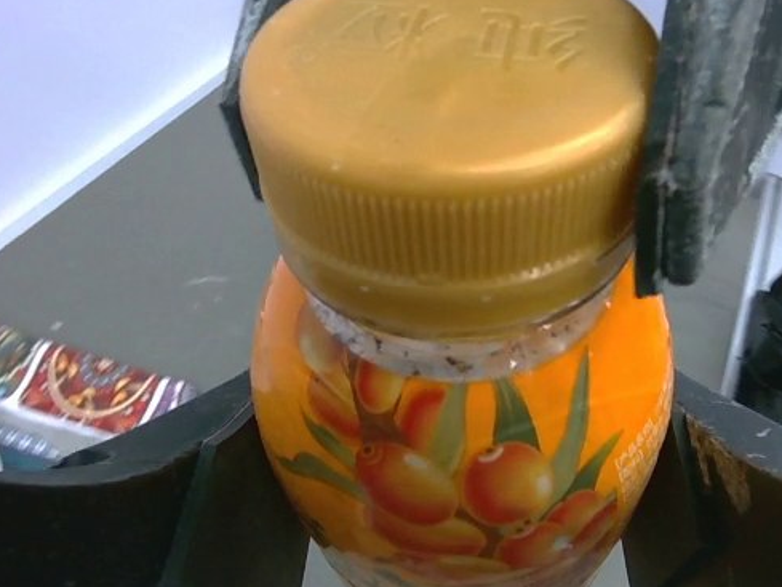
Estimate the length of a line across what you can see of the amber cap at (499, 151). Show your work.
Actual span ≈ 3.4 cm
Endpoints: (244, 117), (637, 170)
Span in the image = √((637 − 244)² + (170 − 117)²) = 397 px
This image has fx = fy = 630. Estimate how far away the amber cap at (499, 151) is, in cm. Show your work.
Distance from the camera = focal length × actual span ÷ span in the image = 630 × 3.4 ÷ 397 = 5.4 cm
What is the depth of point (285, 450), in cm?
8.7
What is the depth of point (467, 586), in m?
0.087
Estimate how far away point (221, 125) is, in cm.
78.4
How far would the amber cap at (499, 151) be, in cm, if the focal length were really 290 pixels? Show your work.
Distance from the camera = focal length × actual span ÷ span in the image = 290 × 3.4 ÷ 397 = 2.5 cm
